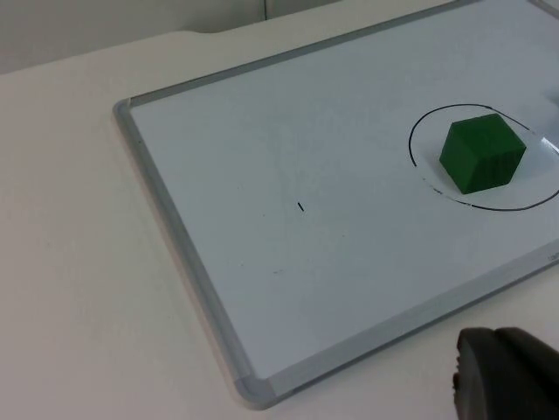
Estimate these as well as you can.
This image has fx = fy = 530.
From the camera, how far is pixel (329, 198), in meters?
Around 0.514 meters.
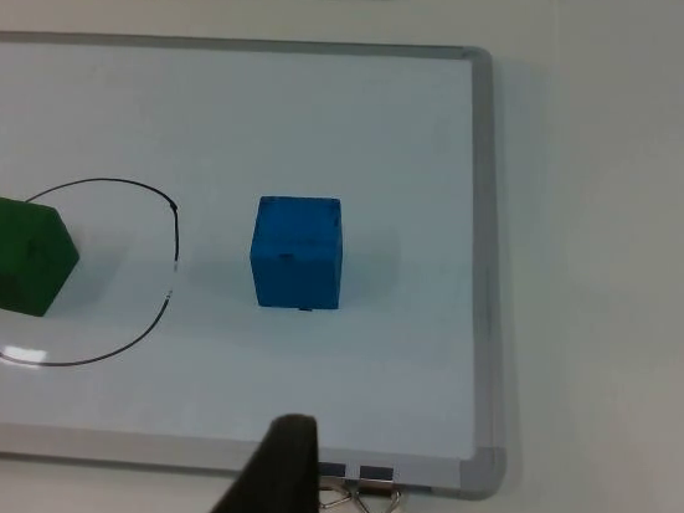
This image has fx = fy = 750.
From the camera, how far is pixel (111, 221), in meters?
Around 0.524 meters.
